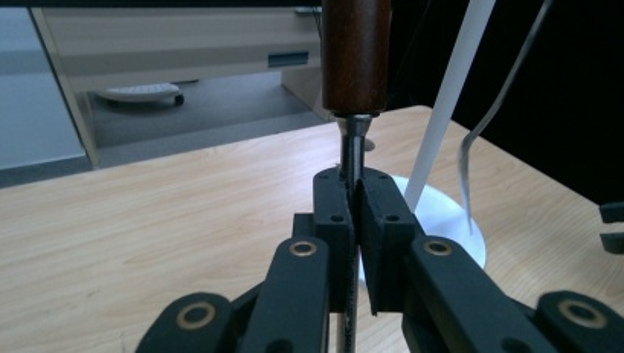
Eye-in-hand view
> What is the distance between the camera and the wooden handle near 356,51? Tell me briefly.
The z-distance from the camera to the wooden handle near 356,51 is 88 mm.
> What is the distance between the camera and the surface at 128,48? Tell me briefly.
The z-distance from the camera to the surface at 128,48 is 1221 mm.
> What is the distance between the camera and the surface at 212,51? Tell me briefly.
The z-distance from the camera to the surface at 212,51 is 1373 mm.
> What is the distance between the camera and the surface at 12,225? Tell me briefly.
The z-distance from the camera to the surface at 12,225 is 377 mm.
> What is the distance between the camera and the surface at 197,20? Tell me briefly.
The z-distance from the camera to the surface at 197,20 is 1281 mm.
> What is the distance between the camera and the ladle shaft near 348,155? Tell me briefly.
The z-distance from the camera to the ladle shaft near 348,155 is 96 mm.
